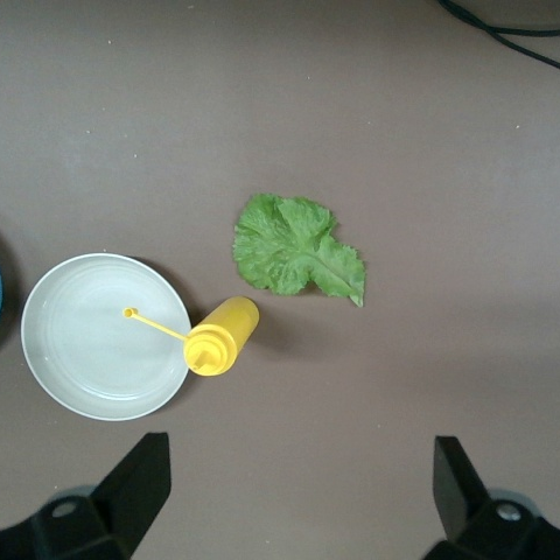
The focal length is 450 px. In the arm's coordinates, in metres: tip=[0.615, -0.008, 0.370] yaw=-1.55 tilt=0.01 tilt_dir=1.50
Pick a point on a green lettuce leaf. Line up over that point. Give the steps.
Green lettuce leaf: at (287, 250)
Where the gripper would land: (326, 296)
Gap right in the image ≈ -0.044 m
Gap up in the image ≈ 0.056 m
Image right, in the arm's axes = (cos(yaw), sin(yaw)) = (cos(-1.55), sin(-1.55)) = (0.021, -1.000)
Image up, in the arm's axes = (-sin(yaw), cos(yaw)) = (1.000, 0.021)
Move = gap right × image right + gap up × image up = -0.044 × (0.021, -1.000) + 0.056 × (1.000, 0.021) = (0.055, 0.045) m
New position = tip + move = (0.615, -0.008) + (0.055, 0.045) = (0.670, 0.037) m
Length of the move = √(0.055² + 0.045²) = 0.071 m
Already lined up (within 0.02 m)? 0.071 ≥ 0.02, so no
